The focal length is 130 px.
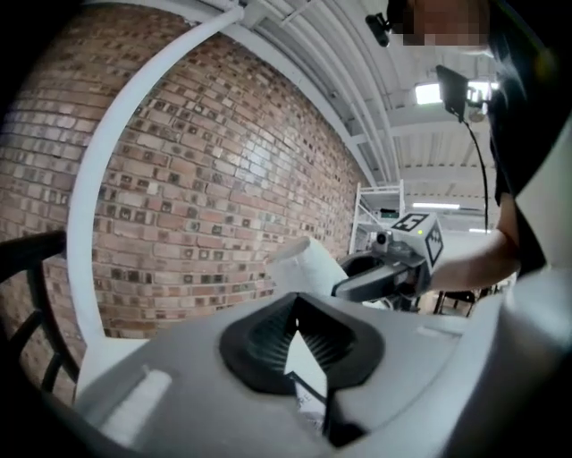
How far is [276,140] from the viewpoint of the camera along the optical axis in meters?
0.805

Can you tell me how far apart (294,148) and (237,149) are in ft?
1.525

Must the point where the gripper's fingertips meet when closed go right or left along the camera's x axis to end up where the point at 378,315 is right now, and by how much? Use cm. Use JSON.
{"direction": "right", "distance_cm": 4.2}

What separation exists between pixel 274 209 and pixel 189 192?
48.7 cm

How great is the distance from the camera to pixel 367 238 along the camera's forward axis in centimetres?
229.2

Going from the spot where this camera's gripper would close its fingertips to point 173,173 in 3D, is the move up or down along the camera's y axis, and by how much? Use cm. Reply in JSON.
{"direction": "up", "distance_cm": 28.7}

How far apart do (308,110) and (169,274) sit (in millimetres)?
1566

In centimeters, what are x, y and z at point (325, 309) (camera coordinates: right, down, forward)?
(2.3, 5.1, 7.5)

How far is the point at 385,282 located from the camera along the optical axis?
130 millimetres

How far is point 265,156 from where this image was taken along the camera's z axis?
0.763 metres

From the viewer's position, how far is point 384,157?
179.0cm

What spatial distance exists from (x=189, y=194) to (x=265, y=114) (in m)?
0.690

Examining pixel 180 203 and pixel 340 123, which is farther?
pixel 340 123

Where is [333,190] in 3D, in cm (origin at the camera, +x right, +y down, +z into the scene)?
(47.0, -39.8, 135.4)

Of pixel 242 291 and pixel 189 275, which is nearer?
pixel 189 275

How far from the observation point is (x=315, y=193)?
113.2cm

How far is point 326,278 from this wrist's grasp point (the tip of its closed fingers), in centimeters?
3.4

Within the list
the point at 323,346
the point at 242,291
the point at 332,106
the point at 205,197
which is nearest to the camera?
the point at 323,346

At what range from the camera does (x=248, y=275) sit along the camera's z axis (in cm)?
73.9

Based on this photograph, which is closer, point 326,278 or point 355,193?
point 326,278

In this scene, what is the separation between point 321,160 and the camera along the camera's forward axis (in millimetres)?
1171

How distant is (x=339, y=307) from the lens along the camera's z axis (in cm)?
7.7

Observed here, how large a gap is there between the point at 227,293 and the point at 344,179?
163.9cm

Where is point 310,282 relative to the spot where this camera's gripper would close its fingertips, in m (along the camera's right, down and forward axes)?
(0.012, -0.003, 0.010)

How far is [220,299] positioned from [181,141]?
2.598 feet

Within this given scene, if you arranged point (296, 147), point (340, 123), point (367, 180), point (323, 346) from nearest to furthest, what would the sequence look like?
1. point (323, 346)
2. point (296, 147)
3. point (340, 123)
4. point (367, 180)

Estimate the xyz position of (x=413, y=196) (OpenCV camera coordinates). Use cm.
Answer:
(371.8, -94.3, 313.7)
